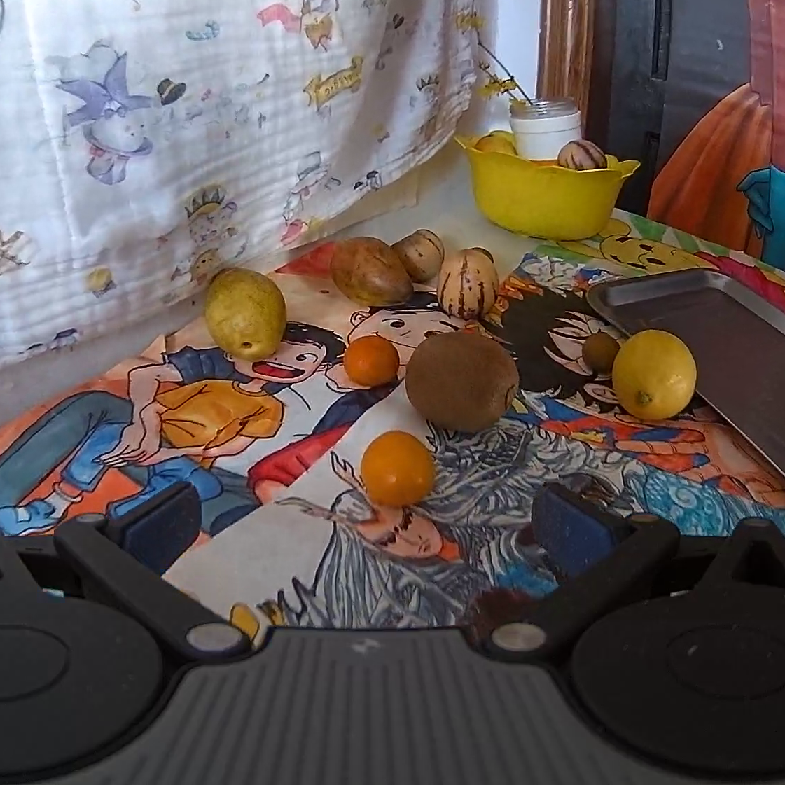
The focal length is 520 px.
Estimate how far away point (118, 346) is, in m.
0.315
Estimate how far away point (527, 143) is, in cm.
52.1
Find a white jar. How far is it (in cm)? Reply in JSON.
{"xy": [543, 125], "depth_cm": 49.7}
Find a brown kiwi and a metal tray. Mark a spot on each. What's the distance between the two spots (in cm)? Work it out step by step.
Brown kiwi: pixel (461, 378), depth ≈ 26.7 cm
Metal tray: pixel (768, 375), depth ≈ 32.9 cm
Offset across the image ≈ 27.7 cm
Depth offset = 32.9 − 26.7 = 6.2 cm
Total distance = √(offset across the image² + depth offset²) = √(27.7² + 6.2²) = 28.4 cm
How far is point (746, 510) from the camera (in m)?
0.222
